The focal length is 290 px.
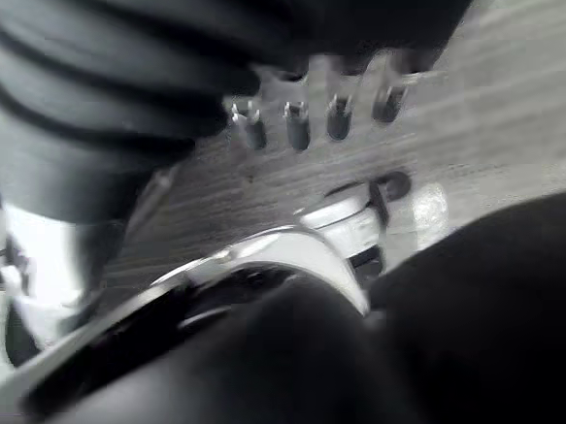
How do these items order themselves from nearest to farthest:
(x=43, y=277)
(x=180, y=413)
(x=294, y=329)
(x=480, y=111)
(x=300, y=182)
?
(x=180, y=413), (x=294, y=329), (x=43, y=277), (x=480, y=111), (x=300, y=182)

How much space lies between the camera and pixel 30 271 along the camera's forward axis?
166 millimetres

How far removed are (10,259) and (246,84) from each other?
0.180m

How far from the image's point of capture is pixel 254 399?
0.069 m

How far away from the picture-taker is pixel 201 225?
809 mm

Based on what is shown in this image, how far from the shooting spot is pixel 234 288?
11.0 centimetres

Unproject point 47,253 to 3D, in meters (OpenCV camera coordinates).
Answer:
(-0.126, 0.022, 0.156)

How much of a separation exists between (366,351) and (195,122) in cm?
9.8

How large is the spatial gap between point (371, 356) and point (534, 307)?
0.171ft

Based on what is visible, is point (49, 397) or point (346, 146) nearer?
point (49, 397)

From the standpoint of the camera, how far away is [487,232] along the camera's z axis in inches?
4.66

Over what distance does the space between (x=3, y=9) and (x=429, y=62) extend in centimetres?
14.2

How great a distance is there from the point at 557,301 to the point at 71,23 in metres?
0.157

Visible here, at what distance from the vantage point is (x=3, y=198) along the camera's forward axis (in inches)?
5.17

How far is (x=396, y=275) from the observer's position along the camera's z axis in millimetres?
129

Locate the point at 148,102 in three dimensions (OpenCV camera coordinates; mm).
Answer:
(-44, -36, 98)

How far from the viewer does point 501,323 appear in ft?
0.289

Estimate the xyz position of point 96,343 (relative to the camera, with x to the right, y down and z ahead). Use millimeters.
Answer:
(-67, 48, 104)

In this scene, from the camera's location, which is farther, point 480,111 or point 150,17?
point 480,111

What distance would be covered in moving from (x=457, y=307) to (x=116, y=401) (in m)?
0.105

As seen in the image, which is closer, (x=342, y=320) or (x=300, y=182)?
(x=342, y=320)

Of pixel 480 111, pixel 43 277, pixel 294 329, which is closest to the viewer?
pixel 294 329

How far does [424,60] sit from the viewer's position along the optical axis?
0.119 metres
